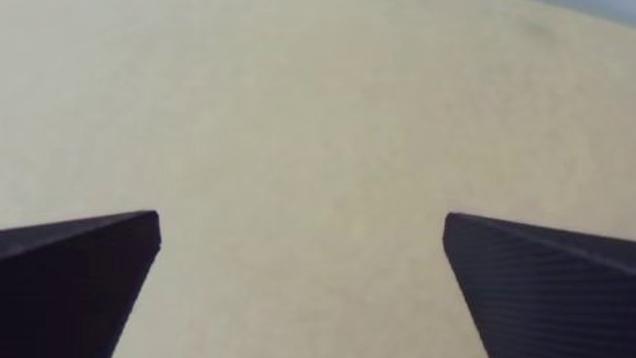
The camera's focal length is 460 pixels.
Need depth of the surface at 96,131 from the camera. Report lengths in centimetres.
36.3
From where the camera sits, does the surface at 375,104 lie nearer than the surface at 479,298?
No.
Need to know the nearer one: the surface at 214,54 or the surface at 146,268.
surface at 146,268
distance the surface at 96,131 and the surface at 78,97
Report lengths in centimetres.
4.9
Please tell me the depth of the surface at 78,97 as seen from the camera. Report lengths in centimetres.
38.2
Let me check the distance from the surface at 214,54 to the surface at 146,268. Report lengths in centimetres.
32.0
